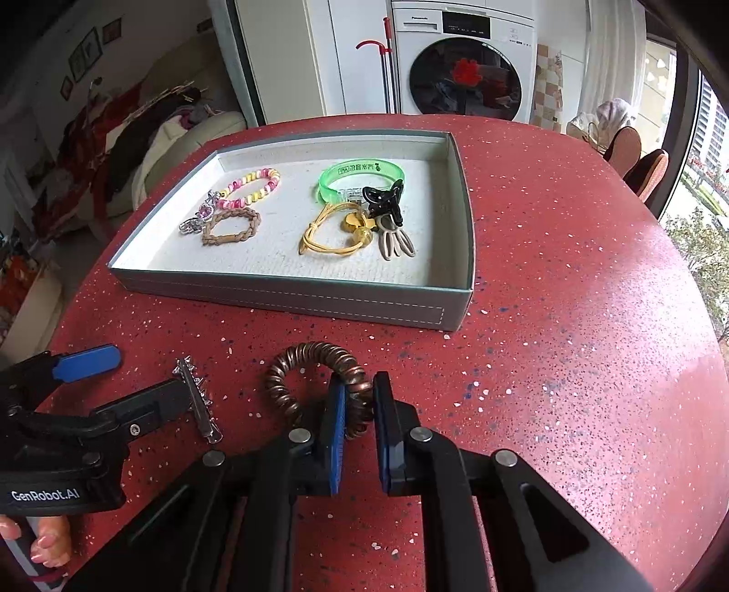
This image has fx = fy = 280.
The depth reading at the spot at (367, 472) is 4 inches.
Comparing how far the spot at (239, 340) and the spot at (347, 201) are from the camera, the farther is the spot at (347, 201).
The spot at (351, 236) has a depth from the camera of 8 inches.
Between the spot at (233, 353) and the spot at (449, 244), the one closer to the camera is the spot at (233, 353).
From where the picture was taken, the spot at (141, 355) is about 6 inches away.
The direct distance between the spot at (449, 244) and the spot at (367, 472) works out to 6 inches.
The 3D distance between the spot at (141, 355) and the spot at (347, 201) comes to 8 inches.
